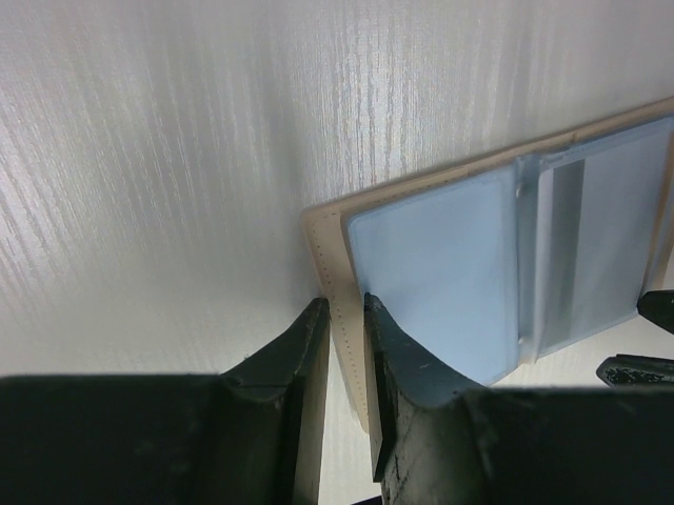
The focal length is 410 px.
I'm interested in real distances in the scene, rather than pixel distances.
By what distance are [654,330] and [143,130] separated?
25.1cm

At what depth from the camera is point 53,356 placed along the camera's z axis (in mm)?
130

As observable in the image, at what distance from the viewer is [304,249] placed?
0.14 m

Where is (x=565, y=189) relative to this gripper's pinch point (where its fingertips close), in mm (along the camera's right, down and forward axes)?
(82, -43, 3)

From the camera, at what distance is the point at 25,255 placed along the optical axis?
0.12 meters

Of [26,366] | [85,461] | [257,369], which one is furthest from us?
[26,366]

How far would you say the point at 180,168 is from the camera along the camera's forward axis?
0.12 meters

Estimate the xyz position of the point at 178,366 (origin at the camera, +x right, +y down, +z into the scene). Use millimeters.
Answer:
(-58, 40, 144)

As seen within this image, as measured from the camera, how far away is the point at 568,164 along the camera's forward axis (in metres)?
0.15

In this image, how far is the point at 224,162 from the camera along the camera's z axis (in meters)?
0.12

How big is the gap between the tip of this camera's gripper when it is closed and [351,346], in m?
0.02

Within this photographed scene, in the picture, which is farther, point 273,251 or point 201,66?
point 273,251

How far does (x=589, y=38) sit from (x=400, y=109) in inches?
2.72

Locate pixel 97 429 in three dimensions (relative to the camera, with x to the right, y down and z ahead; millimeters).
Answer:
(-19, 14, 32)

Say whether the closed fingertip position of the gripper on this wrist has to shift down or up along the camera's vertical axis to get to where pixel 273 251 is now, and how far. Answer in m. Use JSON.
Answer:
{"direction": "up", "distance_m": 0.020}

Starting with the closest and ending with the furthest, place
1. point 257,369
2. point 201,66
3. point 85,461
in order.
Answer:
1. point 85,461
2. point 257,369
3. point 201,66

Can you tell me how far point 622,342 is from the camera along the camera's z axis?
210mm

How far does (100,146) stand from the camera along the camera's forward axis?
0.359ft

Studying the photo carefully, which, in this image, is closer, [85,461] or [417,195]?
[85,461]

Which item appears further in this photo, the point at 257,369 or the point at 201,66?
the point at 201,66

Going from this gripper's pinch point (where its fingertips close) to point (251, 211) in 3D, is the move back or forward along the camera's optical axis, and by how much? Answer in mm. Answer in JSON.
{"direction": "back", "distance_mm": 21}

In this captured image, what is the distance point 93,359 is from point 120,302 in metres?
0.02

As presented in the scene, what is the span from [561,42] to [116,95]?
0.445 ft

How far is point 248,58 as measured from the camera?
4.35 inches

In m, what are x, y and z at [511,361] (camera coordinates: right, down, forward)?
(0.078, 0.050, 0.188)

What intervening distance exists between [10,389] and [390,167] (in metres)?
0.12
